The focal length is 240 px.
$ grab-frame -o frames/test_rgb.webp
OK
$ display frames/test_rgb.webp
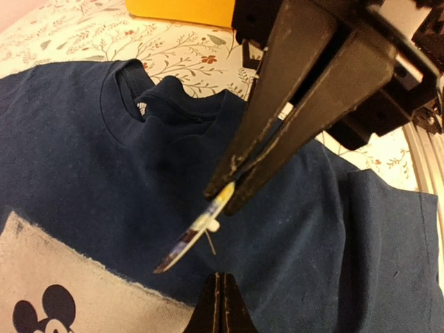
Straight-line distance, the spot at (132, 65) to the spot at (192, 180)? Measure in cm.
~14.4 cm
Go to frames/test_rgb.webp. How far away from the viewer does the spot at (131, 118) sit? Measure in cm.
~18.5 cm
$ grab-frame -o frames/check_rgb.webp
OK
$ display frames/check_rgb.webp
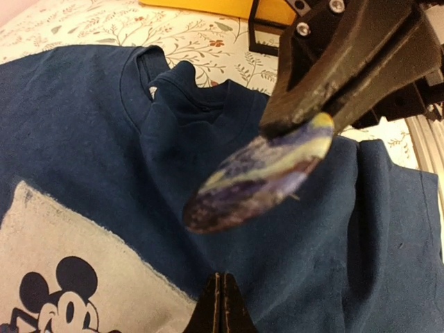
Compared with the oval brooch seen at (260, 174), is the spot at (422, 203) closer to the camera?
No
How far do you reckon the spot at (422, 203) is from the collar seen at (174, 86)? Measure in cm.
~25.4 cm
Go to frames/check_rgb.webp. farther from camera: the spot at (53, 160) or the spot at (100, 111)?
The spot at (100, 111)
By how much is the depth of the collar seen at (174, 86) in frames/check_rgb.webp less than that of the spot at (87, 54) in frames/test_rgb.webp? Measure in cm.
5.6 cm
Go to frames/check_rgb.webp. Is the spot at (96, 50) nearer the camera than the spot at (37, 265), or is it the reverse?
The spot at (37, 265)
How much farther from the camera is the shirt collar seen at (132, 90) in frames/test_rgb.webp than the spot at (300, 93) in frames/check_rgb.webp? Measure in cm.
14.5 cm
